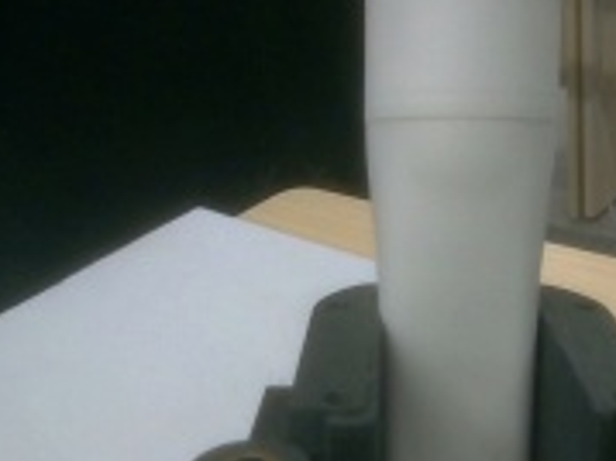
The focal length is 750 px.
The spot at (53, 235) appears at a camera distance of 82.0 cm.
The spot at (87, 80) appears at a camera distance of 82.5 cm.
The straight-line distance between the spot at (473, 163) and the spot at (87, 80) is 79.4 cm.
